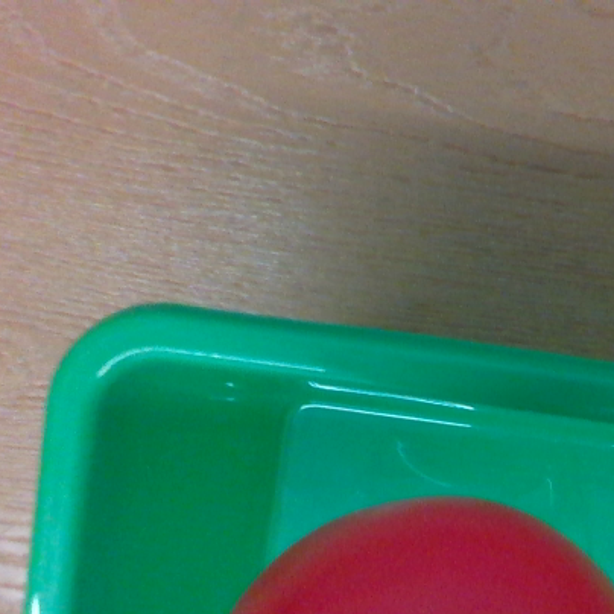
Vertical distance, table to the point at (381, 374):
130 mm.
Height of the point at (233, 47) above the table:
0 mm.
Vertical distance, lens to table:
335 mm.
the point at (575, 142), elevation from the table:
0 mm.
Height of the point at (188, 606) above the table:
67 mm.
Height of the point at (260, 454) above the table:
23 mm.
